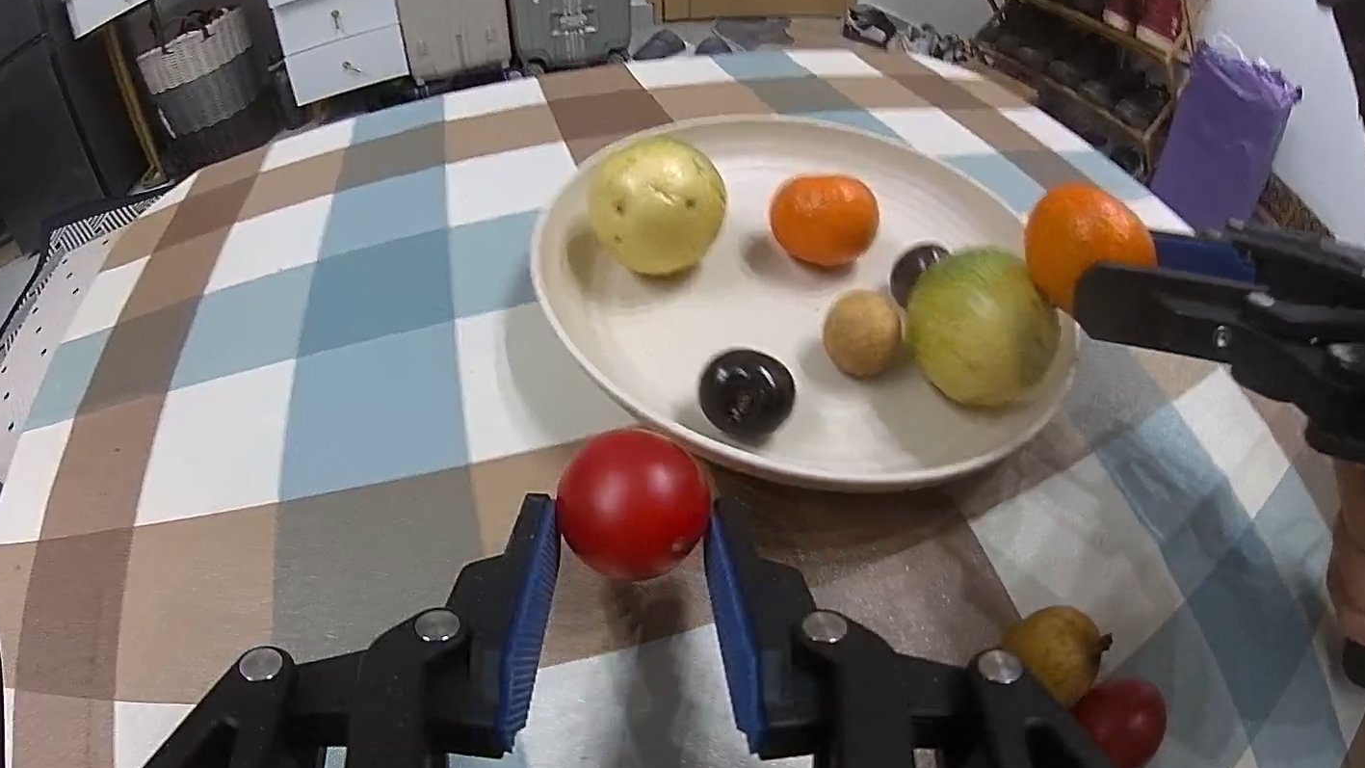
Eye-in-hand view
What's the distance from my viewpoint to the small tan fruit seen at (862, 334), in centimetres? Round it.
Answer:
approx. 20 centimetres
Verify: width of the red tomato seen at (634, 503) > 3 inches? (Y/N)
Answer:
N
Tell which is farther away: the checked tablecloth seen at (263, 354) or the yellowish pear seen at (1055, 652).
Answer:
the checked tablecloth
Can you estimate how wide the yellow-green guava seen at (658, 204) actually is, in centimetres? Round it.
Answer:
approx. 6 centimetres
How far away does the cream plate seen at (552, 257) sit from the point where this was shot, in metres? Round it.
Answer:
approx. 0.24 metres
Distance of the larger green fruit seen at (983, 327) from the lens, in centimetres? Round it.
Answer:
approx. 16 centimetres
